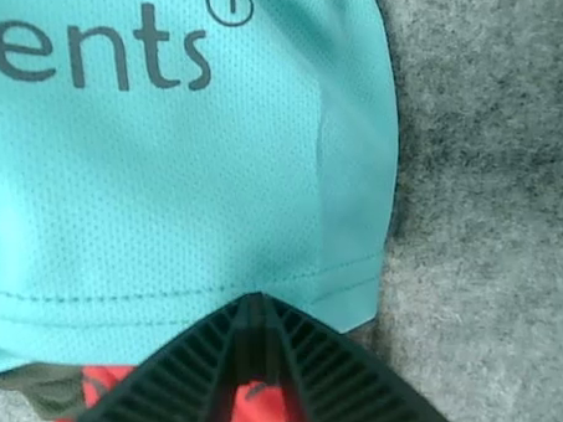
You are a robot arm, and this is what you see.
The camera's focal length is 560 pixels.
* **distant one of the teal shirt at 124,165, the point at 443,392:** The point at 443,392.
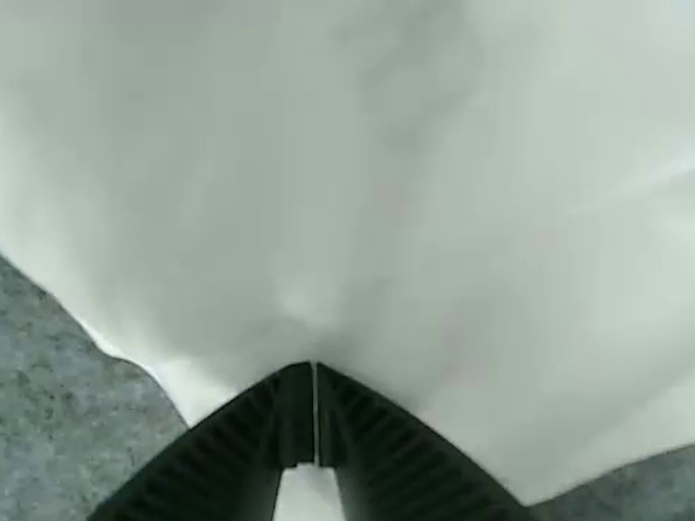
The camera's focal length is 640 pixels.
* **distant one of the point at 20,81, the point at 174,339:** The point at 174,339.
